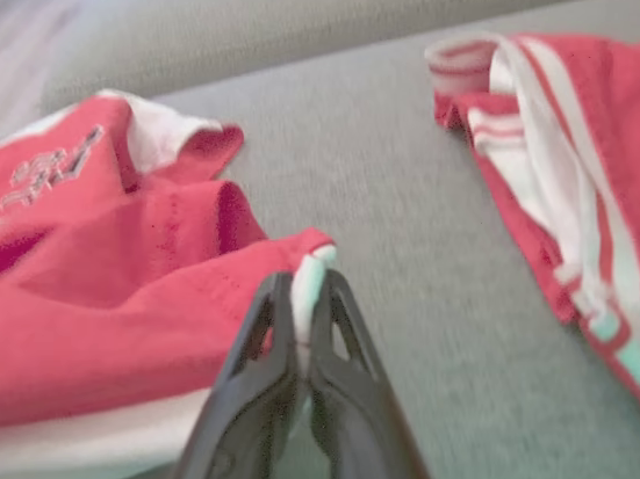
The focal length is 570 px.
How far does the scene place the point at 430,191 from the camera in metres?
0.213

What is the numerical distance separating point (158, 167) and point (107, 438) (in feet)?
0.494

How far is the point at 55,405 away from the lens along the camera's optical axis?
119 millimetres

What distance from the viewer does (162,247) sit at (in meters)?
0.176

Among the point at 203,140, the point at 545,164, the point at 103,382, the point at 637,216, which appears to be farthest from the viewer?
the point at 203,140

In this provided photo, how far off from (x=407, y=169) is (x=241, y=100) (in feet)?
0.412

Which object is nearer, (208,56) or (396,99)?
(396,99)

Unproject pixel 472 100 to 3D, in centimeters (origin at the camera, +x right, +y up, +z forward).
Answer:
(5.4, 5.0, 20.7)

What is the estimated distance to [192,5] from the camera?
0.519 meters

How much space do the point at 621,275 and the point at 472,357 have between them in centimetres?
4.3

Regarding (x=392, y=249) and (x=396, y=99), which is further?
(x=396, y=99)

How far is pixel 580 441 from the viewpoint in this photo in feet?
0.454

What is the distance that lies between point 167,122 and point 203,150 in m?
0.021

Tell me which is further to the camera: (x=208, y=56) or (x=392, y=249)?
(x=208, y=56)

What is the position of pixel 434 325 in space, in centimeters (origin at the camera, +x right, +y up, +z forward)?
(3.4, -2.5, 16.9)

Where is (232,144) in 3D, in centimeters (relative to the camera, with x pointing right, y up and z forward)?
(-4.0, 4.4, 26.3)

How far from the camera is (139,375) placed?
4.68 inches

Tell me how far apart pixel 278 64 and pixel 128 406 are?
41.6 centimetres

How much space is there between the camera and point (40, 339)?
12.4cm

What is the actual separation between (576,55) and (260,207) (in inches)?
4.81

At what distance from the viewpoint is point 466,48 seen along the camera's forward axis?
219mm

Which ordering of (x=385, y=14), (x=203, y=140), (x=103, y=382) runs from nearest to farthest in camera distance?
(x=103, y=382), (x=203, y=140), (x=385, y=14)

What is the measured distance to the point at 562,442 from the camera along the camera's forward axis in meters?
0.139
